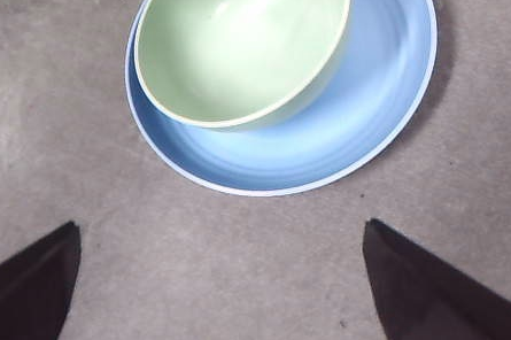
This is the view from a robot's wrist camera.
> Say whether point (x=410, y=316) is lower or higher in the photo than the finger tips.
In the photo, point (x=410, y=316) appears lower than the finger tips.
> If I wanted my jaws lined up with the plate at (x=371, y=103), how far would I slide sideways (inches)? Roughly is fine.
It comes to 4 inches to the right.
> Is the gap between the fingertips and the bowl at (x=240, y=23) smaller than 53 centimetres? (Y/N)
Y.
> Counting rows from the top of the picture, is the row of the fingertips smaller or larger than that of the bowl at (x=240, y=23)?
The row number is larger for the fingertips.
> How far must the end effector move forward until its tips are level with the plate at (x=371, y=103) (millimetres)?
Approx. 194 millimetres.
